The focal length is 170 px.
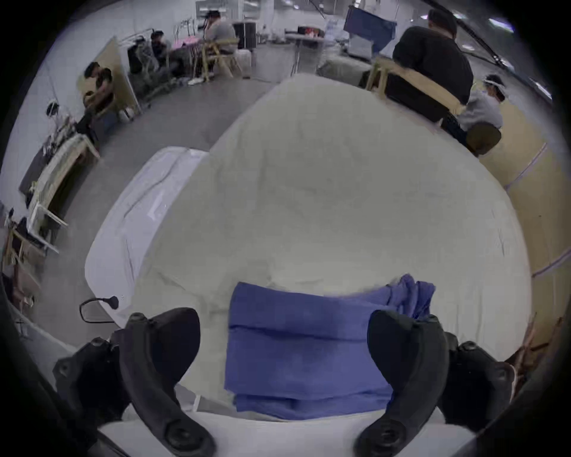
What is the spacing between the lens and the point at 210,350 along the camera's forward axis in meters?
0.173

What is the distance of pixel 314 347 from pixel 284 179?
275mm

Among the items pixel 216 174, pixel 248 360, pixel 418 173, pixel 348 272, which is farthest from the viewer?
pixel 418 173

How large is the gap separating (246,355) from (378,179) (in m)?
0.395

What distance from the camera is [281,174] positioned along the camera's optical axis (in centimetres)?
31.1

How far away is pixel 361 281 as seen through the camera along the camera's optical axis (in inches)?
8.89

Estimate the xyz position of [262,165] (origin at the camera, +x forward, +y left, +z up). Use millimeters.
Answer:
(321, 46, 128)

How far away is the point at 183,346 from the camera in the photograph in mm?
63

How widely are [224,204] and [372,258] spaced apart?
0.259m

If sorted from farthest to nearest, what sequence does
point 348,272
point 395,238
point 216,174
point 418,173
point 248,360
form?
point 418,173, point 216,174, point 395,238, point 348,272, point 248,360

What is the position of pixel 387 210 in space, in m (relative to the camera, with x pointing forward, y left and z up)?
(0.287, -0.197, 0.036)

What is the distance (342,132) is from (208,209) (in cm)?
39.7

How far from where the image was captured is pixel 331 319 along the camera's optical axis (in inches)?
7.50

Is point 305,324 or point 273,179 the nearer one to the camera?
point 305,324

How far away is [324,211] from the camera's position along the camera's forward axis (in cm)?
27.7

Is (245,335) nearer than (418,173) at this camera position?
Yes

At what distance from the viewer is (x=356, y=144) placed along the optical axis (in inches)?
14.96

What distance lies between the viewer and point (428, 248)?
25.4 cm

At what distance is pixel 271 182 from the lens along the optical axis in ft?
0.987

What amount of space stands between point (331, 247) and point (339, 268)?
35mm

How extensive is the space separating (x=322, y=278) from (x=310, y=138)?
331 millimetres

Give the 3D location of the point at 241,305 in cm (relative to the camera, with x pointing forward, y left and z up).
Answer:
(19.3, 5.5, -9.4)

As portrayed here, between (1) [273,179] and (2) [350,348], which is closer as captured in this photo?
(2) [350,348]
